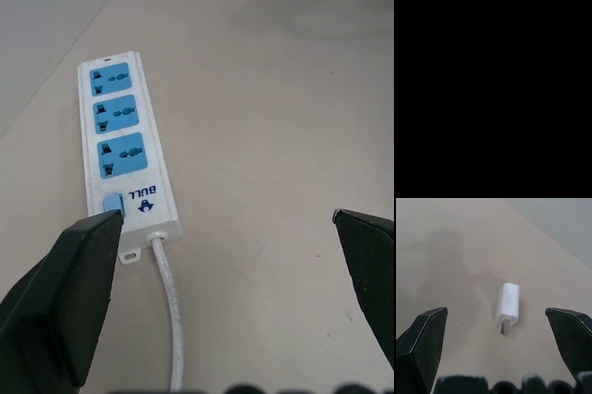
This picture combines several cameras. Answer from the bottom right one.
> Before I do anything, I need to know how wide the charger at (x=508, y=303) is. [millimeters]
It's about 30 mm across.
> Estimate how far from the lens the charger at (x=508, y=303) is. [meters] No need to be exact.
About 0.21 m from the camera.
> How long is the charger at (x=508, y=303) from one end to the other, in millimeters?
It comes to about 71 mm.
